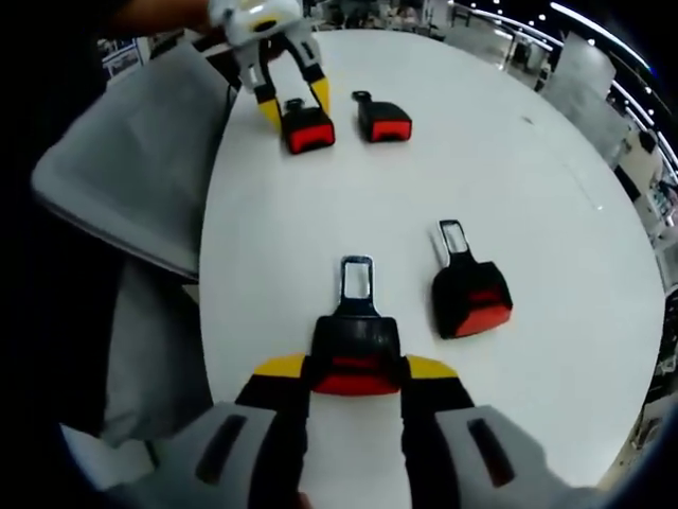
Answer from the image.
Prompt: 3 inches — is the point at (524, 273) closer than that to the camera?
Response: no

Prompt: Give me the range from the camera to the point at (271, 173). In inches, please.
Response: It's 8.1 inches away.

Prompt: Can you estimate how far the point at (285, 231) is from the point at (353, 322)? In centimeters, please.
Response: 9.5 centimeters or so.

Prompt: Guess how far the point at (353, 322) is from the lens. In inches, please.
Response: 4.7 inches or so.

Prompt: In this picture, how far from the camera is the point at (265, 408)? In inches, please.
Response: Depth: 2.4 inches.

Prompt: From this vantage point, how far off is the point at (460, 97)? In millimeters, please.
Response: It's about 312 millimeters away.

